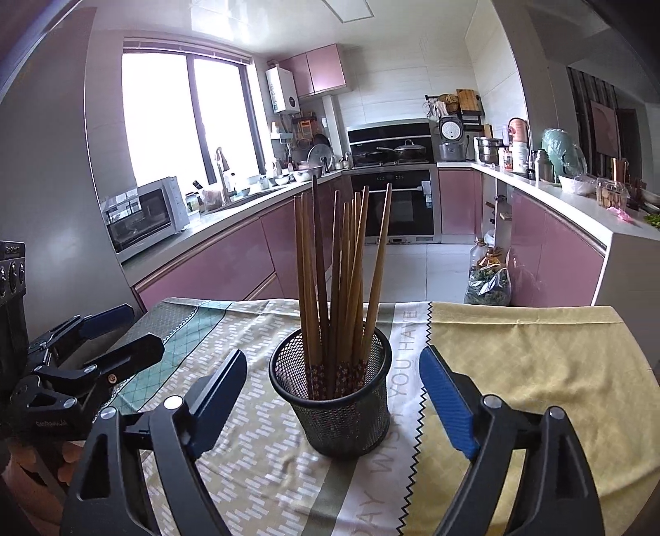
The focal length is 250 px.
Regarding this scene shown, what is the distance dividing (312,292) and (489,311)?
0.256 metres

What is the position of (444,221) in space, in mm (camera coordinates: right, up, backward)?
(1074, 612, -2180)

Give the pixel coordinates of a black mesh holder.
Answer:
[345,429]

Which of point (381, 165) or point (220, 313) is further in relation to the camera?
point (381, 165)

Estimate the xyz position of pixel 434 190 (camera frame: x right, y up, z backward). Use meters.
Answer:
(0.930, 0.866, -2.050)

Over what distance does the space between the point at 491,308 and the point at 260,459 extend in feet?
1.124

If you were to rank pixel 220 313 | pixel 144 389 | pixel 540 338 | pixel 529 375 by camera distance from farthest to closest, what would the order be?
pixel 220 313 → pixel 144 389 → pixel 540 338 → pixel 529 375

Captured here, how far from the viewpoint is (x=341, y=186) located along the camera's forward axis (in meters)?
2.301

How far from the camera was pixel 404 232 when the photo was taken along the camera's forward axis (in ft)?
7.817

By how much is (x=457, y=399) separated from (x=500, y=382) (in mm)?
202

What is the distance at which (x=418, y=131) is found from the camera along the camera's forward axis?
2138 mm

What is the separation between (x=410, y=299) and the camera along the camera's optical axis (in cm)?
162.8

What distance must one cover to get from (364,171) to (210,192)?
1.419 metres

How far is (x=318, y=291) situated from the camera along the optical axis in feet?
0.687

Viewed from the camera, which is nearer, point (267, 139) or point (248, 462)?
point (248, 462)

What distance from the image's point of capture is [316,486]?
165 millimetres

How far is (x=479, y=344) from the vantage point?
0.871 feet

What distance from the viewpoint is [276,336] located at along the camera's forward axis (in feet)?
1.182
